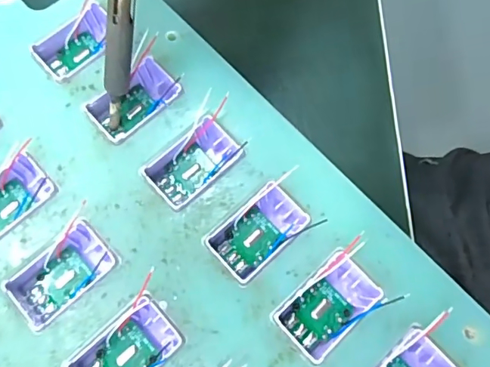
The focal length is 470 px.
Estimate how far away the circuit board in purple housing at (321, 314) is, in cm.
15.1
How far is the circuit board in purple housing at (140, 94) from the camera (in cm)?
17.3
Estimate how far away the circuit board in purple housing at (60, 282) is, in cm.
15.2
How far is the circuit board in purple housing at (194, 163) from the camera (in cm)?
16.5
